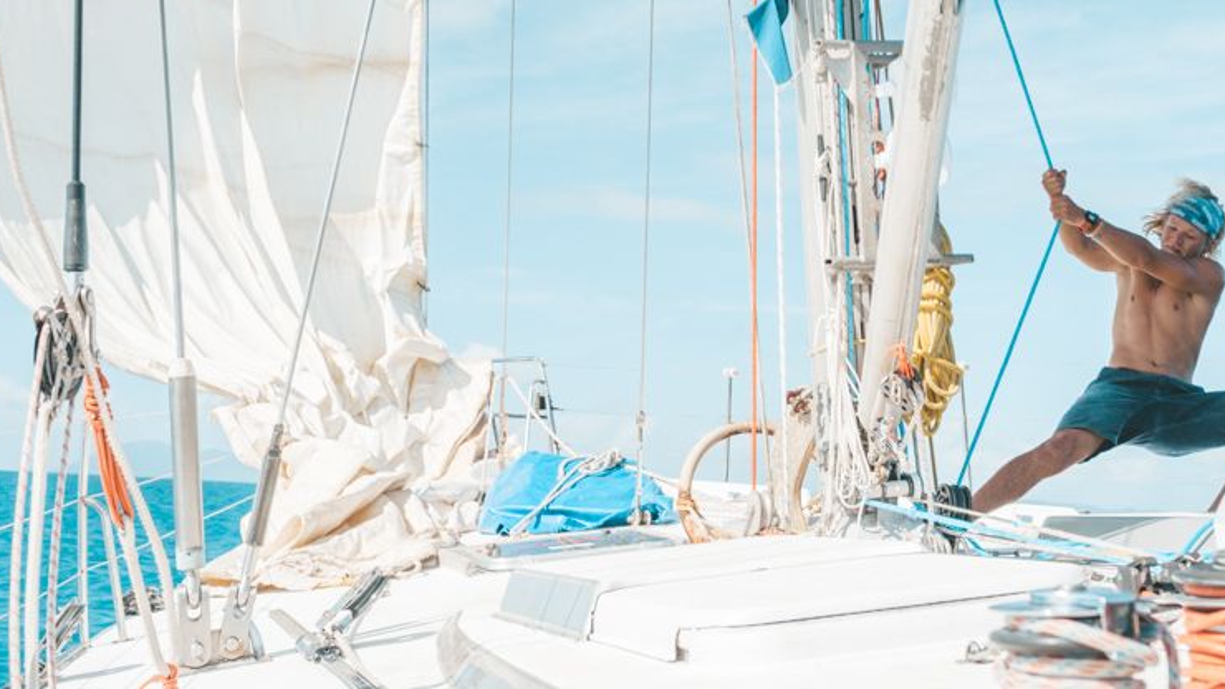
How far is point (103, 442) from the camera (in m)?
3.008
